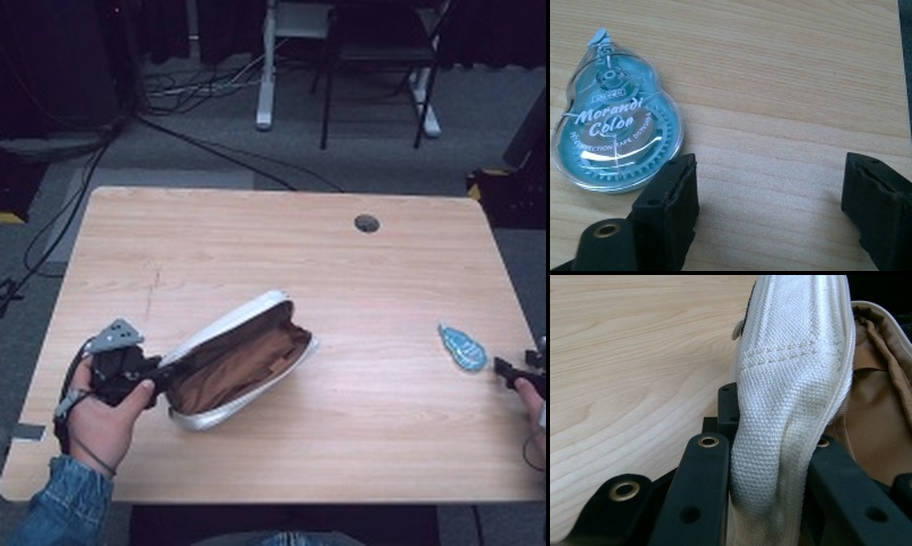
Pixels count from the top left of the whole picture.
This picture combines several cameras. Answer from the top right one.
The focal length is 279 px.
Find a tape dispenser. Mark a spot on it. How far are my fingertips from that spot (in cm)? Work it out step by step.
Where the fingertips would meet: at (768, 169), depth ≈ 11.2 cm
Tape dispenser: at (616, 126), depth ≈ 10.9 cm
Forward = object depth - fingertip depth = 10.9 - 11.2 = -0.3 cm
Right of the fingertips ≈ -6.0 cm
Down from the fingertips ≈ -1.7 cm
Total distance = √(forward² + right² + down²) = √((-0.3)² + (-6.0)² + (-1.7)²) = 6.2 cm
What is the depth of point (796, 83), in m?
0.14
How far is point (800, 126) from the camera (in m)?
0.13
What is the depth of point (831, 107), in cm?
13.5
